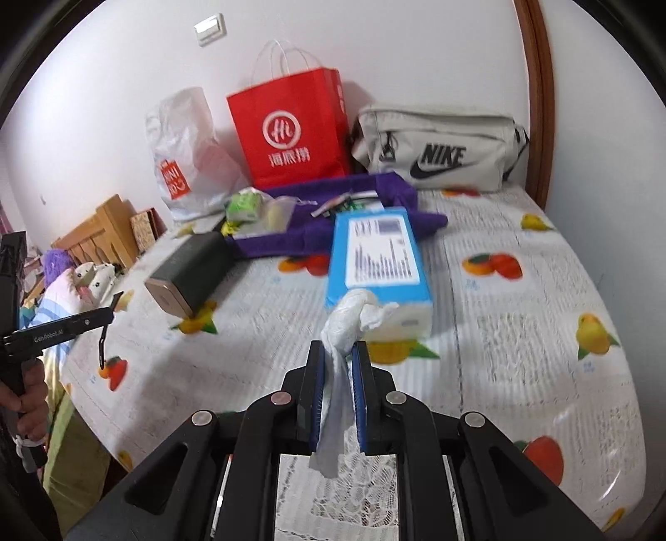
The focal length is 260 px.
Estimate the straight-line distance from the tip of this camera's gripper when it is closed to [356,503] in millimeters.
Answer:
119

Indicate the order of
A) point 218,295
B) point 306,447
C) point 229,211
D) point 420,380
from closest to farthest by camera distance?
1. point 306,447
2. point 420,380
3. point 218,295
4. point 229,211

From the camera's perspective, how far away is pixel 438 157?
1.390 ft

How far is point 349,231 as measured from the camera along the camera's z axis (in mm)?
284

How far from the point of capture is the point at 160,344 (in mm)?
279

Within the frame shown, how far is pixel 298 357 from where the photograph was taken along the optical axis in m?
0.241

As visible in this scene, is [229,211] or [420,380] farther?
[229,211]

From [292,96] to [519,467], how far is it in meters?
0.577

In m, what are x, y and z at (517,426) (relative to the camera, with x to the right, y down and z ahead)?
(0.145, 0.116, 0.146)

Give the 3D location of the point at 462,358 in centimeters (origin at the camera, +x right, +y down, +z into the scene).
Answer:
(11.2, 6.8, 20.7)

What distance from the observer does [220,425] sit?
0.065 meters

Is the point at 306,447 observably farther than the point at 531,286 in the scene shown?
No

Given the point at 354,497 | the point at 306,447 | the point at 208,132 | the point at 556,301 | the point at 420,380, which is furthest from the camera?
the point at 208,132

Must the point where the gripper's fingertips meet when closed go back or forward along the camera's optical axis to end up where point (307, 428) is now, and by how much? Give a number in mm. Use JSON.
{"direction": "back", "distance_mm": 63}

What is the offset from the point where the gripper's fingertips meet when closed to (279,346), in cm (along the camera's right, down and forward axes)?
(-6.1, 2.9, 12.5)

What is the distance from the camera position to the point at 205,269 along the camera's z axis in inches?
12.68

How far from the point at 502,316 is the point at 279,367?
233 mm

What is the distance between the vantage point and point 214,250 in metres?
0.336

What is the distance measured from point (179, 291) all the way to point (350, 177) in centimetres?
37.9

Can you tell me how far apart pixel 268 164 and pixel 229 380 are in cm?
47.7

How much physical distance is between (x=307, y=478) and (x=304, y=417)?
5.32 inches

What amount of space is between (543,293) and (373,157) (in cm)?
40.8

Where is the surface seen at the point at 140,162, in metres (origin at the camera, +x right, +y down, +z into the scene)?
(-0.735, -0.449, 0.657)

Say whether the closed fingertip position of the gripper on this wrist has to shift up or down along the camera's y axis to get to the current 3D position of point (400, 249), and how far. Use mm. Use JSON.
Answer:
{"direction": "up", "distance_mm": 70}

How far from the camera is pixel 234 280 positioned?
35.5 centimetres

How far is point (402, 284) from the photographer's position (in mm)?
212

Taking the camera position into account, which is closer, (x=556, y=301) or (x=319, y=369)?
(x=319, y=369)
